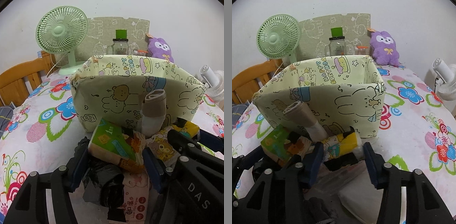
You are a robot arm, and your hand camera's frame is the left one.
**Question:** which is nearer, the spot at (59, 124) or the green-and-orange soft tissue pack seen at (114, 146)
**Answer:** the green-and-orange soft tissue pack seen at (114, 146)

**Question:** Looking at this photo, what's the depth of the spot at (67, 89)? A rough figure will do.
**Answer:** 31cm

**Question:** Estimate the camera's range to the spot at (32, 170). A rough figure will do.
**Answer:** 12cm

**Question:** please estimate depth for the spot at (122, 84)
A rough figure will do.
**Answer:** 11cm

